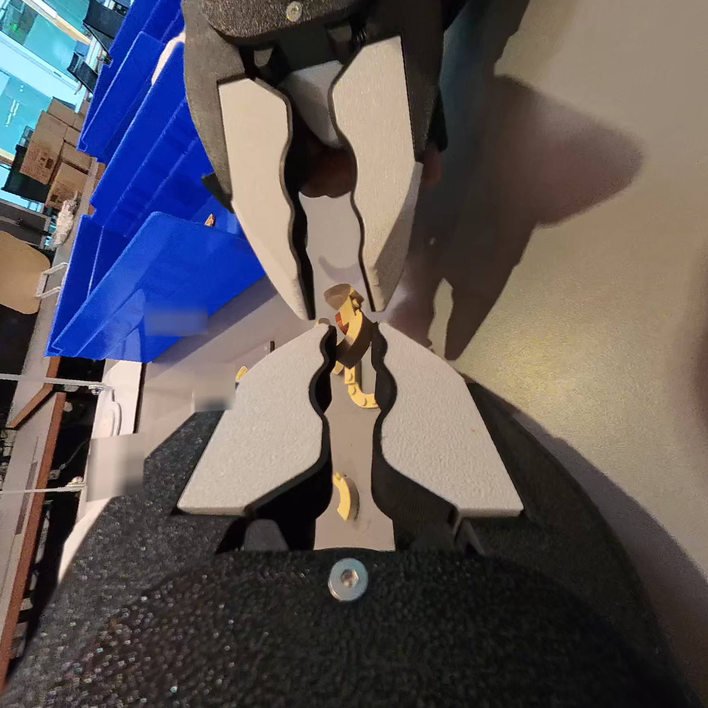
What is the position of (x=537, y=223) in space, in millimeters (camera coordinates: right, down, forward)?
(89, -63, 160)

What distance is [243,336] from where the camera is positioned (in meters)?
0.305

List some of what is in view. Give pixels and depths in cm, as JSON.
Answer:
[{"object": "table", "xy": [597, 260], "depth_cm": 14.0}]

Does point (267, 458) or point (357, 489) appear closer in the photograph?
point (267, 458)

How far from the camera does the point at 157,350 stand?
0.408m

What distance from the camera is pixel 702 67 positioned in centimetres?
13.3

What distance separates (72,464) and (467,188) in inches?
68.26

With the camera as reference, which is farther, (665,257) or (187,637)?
(665,257)

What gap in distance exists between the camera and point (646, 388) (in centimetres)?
12.0

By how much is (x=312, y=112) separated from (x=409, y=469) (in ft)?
0.495

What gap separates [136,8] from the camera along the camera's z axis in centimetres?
55.0

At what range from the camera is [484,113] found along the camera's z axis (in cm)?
19.4

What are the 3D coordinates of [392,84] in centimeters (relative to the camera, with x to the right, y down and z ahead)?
(1.3, -9.4, 11.4)

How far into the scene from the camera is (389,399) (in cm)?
9.3

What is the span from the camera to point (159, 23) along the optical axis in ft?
1.851

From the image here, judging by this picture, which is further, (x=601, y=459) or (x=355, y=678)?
(x=601, y=459)

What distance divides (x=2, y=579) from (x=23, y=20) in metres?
7.028

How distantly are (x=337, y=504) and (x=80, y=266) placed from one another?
1.493 ft
